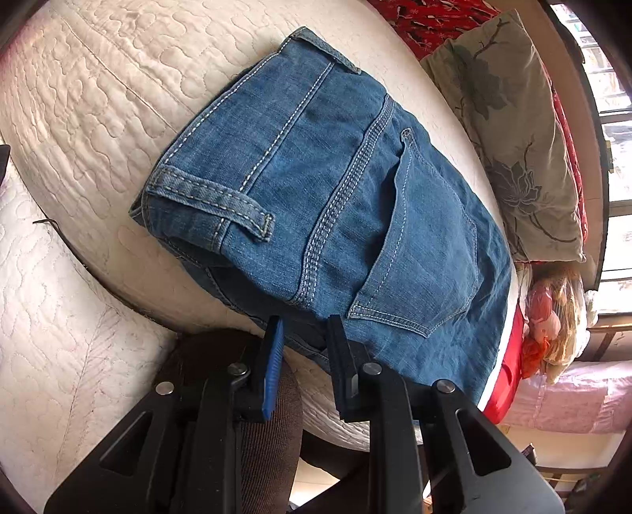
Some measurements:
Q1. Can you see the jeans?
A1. Yes

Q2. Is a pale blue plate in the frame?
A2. No

